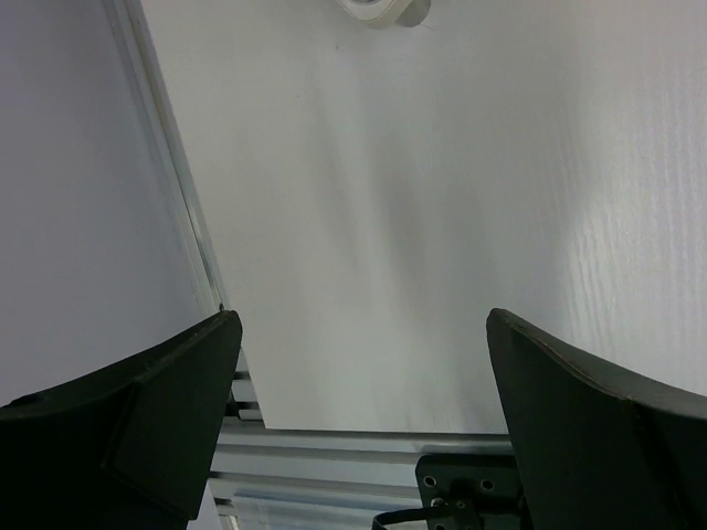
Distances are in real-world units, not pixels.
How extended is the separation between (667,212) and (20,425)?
26.3cm

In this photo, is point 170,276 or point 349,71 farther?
point 170,276

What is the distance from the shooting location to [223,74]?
0.289m

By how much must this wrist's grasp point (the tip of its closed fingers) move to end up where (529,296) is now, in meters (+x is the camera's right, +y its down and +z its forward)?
(0.100, -0.001, 0.104)

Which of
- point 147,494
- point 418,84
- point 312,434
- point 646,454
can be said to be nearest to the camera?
point 646,454

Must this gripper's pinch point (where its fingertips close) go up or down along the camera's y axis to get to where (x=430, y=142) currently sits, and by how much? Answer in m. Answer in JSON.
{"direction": "up", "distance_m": 0.091}

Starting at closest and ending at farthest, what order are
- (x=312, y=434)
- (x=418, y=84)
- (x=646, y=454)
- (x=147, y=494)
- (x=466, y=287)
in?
(x=646, y=454)
(x=147, y=494)
(x=418, y=84)
(x=466, y=287)
(x=312, y=434)

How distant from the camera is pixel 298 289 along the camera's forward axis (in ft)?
1.026

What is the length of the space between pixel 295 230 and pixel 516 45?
173mm

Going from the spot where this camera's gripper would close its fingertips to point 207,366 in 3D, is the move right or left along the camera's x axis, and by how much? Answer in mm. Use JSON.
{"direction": "left", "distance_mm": 45}

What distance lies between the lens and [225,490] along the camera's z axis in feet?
1.310

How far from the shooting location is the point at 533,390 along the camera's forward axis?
0.102 meters

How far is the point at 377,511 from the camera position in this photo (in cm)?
33.7

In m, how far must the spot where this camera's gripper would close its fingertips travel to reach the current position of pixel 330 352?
0.175

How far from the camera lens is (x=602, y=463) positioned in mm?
70

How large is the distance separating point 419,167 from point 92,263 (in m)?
0.254

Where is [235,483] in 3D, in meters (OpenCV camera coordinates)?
(-0.113, 0.199, 0.392)

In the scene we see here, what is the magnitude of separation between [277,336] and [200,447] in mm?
213

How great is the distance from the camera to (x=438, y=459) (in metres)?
0.305

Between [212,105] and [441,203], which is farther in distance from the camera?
[212,105]

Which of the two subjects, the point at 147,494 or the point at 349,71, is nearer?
the point at 147,494

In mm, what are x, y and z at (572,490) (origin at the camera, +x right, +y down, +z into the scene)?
(41, 43, 82)

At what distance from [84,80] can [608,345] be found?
413 millimetres

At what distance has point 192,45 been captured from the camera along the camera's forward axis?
291 mm

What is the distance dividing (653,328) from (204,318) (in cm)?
33.8

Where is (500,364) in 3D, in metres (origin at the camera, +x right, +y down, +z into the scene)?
(0.043, 0.030, 0.131)

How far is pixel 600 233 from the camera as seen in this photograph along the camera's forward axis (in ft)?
0.757
